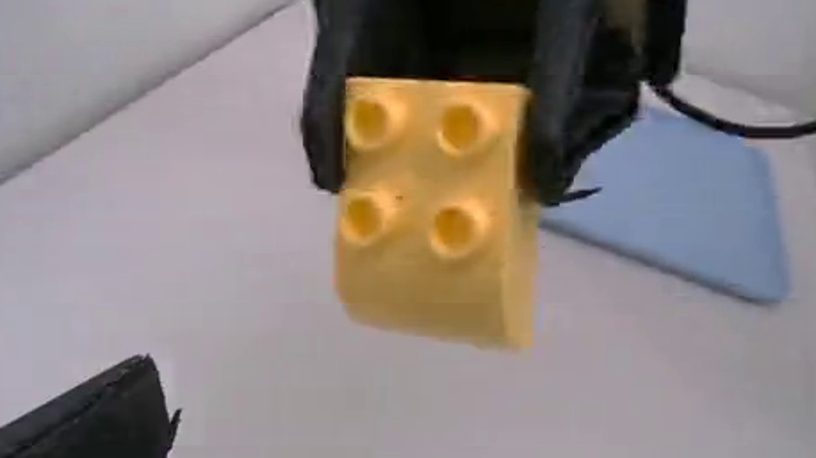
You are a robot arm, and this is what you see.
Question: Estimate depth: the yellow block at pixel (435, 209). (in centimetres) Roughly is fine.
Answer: 11 cm.

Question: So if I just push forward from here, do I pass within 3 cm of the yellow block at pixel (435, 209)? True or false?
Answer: True.

